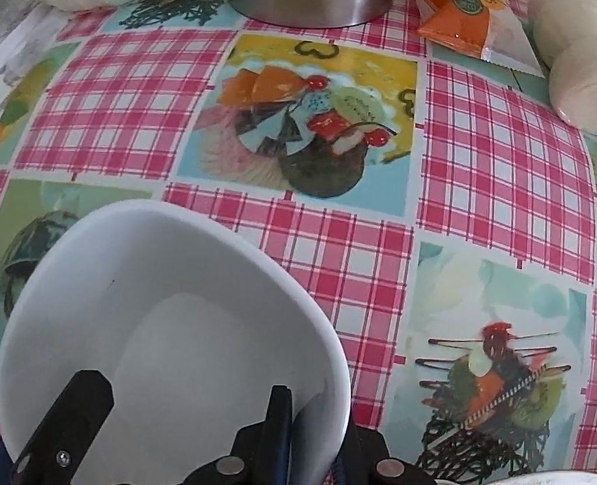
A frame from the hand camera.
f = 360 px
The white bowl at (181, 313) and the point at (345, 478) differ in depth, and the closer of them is the point at (345, 478).
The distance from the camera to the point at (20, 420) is 83 mm.
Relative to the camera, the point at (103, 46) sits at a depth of 208 mm.
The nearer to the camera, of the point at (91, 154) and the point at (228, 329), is the point at (228, 329).
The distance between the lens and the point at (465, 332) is 149 mm.
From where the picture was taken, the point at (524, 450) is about 130 mm away.
